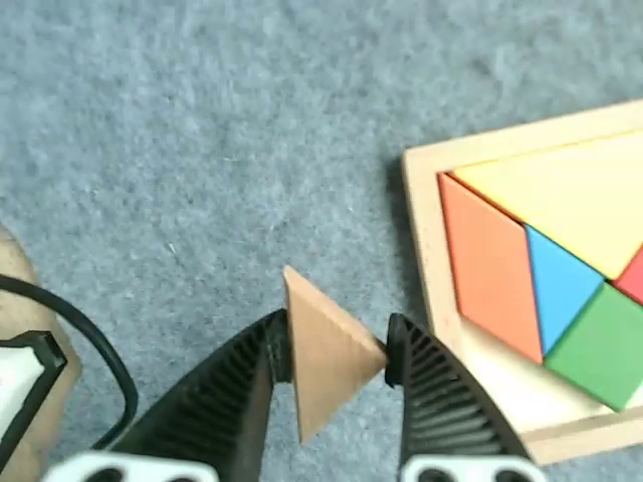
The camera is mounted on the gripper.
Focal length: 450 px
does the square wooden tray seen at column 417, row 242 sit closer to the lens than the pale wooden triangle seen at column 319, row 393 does no
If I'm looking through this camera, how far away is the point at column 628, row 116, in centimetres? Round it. Close to 15 cm.
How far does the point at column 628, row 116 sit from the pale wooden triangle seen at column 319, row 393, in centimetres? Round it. Somewhere around 13 cm.
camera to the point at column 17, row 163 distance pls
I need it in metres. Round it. Approximately 0.15 m.
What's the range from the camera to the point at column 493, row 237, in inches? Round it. 6 in or so.
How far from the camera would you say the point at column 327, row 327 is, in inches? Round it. Around 4 in.
